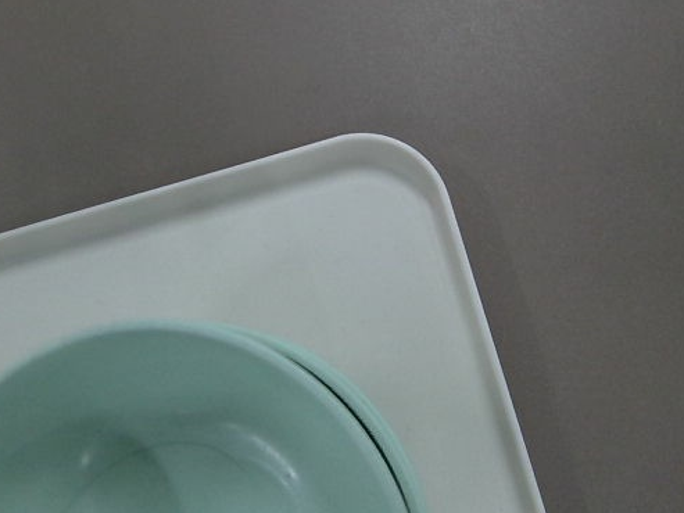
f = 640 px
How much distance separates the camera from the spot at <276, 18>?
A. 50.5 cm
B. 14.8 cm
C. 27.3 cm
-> C.
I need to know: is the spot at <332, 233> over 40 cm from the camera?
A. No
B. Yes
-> A.
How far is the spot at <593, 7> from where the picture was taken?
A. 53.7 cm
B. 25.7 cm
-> B.
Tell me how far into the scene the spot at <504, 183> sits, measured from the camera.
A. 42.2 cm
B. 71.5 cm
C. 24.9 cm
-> C.
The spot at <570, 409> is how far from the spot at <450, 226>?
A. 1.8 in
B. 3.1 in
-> B.
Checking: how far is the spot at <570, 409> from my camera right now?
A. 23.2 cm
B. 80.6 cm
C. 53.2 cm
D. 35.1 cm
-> A.
